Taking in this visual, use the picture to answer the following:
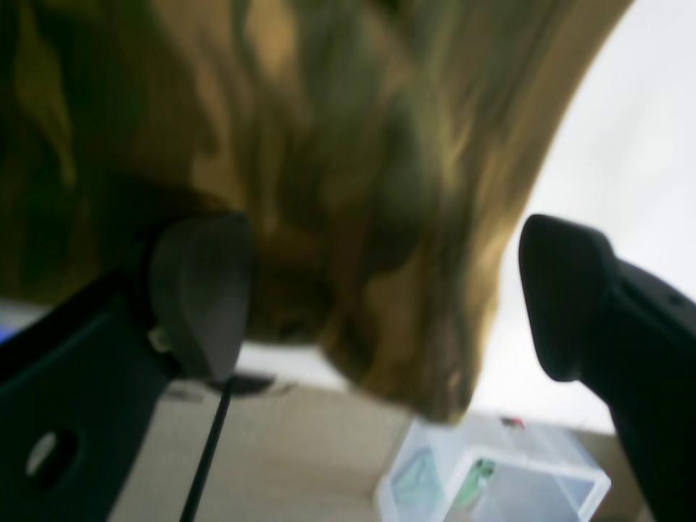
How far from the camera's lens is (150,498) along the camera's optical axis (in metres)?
1.082

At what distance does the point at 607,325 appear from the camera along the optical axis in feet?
0.212

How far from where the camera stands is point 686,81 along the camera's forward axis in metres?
0.139

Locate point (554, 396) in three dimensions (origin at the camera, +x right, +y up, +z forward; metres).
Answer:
(0.100, -0.066, 0.184)

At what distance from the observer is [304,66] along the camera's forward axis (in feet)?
0.346

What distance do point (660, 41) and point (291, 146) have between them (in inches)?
5.57

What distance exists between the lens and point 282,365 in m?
0.162

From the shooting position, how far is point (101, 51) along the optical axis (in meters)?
0.107

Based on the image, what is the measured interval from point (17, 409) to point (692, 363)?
90mm

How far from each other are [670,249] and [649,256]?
0.011 m

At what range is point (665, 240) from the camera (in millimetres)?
161

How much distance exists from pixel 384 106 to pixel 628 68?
0.108m

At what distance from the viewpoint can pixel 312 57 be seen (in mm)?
106

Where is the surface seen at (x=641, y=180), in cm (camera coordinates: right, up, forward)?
(11.9, 3.3, 15.1)

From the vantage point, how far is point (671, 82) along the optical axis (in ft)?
0.455

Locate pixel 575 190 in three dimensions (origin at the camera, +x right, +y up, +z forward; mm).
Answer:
(90, 28, 149)

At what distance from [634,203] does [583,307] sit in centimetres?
11.6
